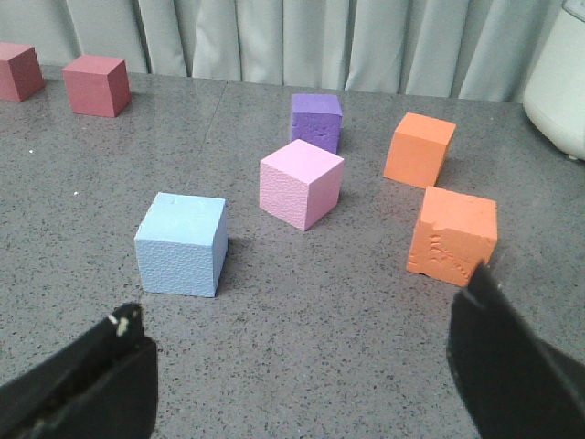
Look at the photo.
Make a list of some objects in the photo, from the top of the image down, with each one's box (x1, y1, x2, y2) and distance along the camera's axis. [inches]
white rounded object: [523, 0, 585, 160]; 23.1 in
pink cube: [0, 42, 45, 102]; 24.4 in
pink cube: [62, 55, 131, 117]; 23.0 in
purple cube: [290, 94, 342, 154]; 21.3 in
orange cube: [384, 112, 456, 188]; 19.8 in
pink cube: [260, 139, 345, 230]; 16.6 in
orange cube: [407, 187, 497, 286]; 14.8 in
light blue cube: [134, 192, 228, 297]; 13.5 in

